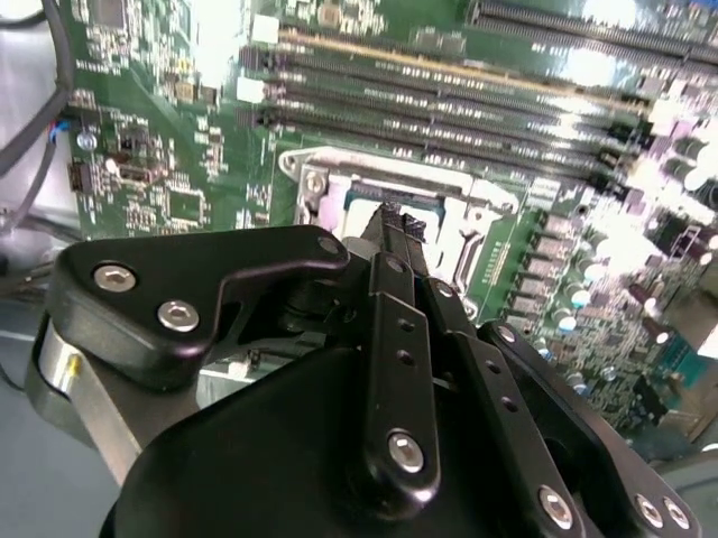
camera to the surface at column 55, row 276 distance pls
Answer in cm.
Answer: 6.9 centimetres.
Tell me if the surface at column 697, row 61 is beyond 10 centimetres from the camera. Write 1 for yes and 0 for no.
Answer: 1
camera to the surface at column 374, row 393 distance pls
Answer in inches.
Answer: 2.7 inches.
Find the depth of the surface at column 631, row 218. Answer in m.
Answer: 0.189 metres.
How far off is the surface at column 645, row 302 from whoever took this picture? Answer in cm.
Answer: 19.5 centimetres.
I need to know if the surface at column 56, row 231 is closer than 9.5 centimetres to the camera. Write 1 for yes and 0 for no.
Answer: 0
